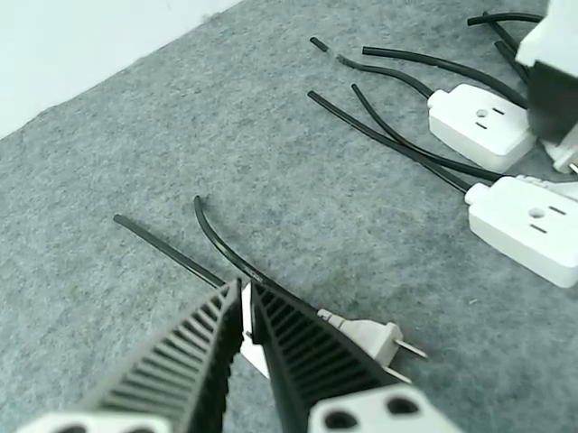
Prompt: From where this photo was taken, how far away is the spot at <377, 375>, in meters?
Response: 0.084

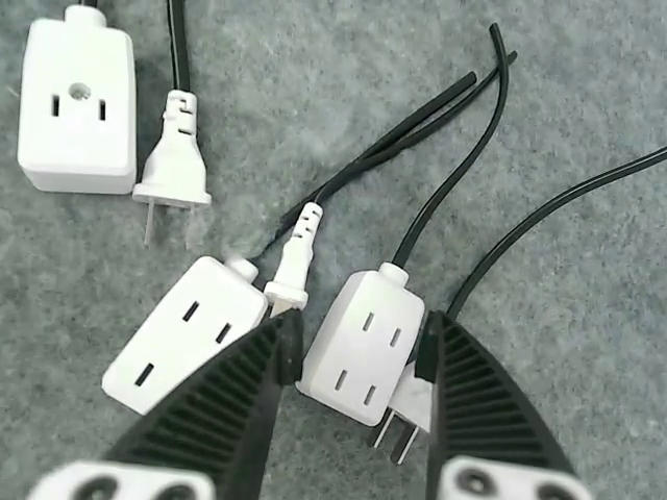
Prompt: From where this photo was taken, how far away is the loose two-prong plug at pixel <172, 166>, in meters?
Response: 0.147

